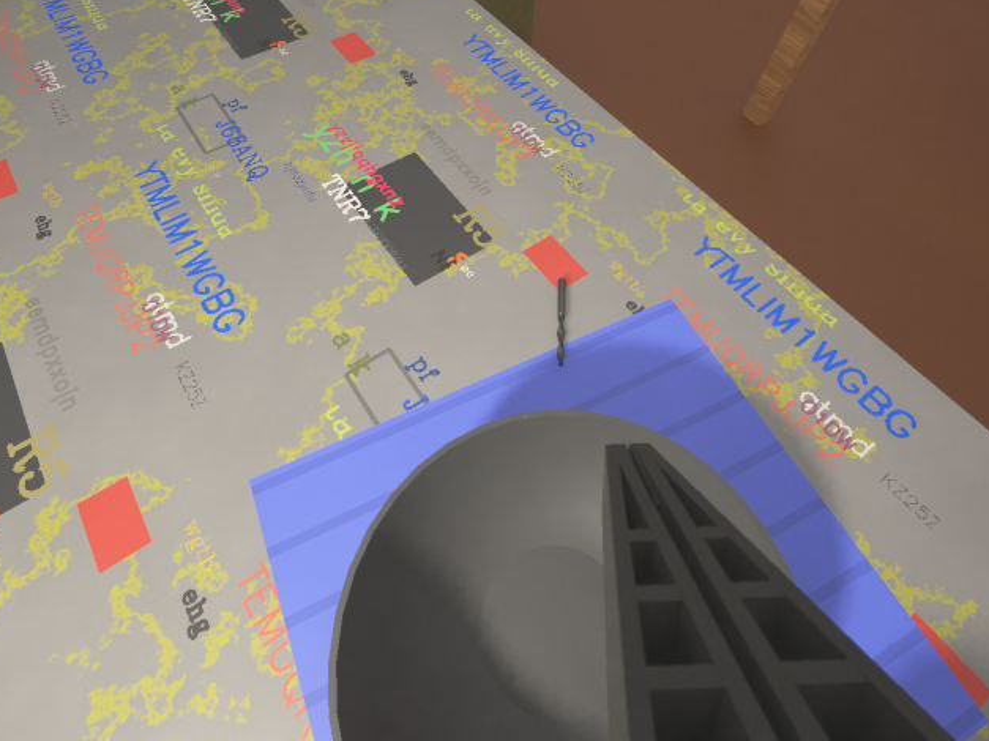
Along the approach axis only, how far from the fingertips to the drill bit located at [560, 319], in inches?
8.7 in
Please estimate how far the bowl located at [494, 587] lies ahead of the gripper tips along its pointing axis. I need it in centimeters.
9.9 cm
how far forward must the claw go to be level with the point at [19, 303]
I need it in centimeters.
23.1 cm
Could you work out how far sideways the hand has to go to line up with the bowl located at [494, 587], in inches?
1.2 in left
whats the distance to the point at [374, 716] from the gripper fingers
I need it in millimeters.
168 mm
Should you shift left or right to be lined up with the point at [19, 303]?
left
